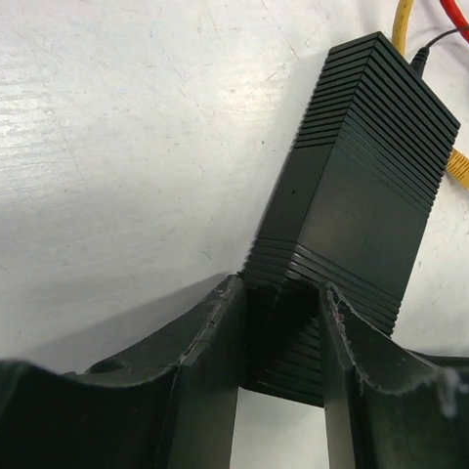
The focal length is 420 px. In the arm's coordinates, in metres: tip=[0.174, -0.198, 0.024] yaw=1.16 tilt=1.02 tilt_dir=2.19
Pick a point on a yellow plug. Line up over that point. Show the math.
Yellow plug: at (464, 170)
Where the gripper would land: (282, 287)
Error right in the image ~ 0.132 m
Error up in the image ~ 0.050 m
Image right, in the arm's axes = (cos(yaw), sin(yaw)) = (cos(1.16), sin(1.16)) = (0.399, 0.917)
Image up, in the arm's axes = (-sin(yaw), cos(yaw)) = (-0.917, 0.399)
Move = error right * image right + error up * image up = 0.132 * (0.399, 0.917) + 0.050 * (-0.917, 0.399) = (0.007, 0.141) m
Goal = tip + move = (0.174, -0.198) + (0.007, 0.141) = (0.181, -0.057) m
Distance to move = sqrt(0.007**2 + 0.141**2) = 0.141 m
Lined up already (within 0.02 m)? 0.141 >= 0.02, so no
